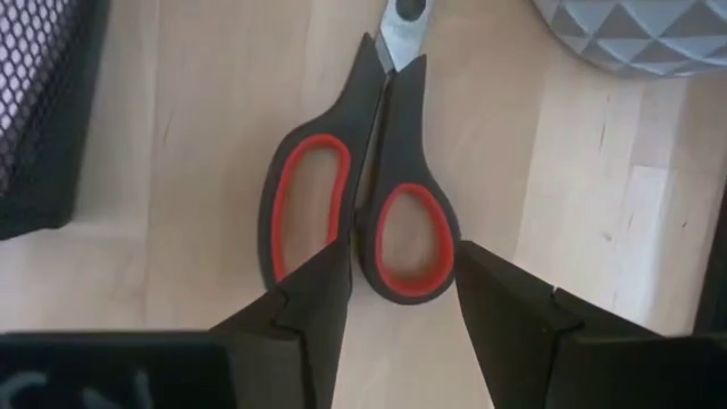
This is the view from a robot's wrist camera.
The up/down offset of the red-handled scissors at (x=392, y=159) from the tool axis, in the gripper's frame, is 2.4 cm up.
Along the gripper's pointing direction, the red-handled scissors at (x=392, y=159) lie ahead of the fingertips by 3.2 cm.
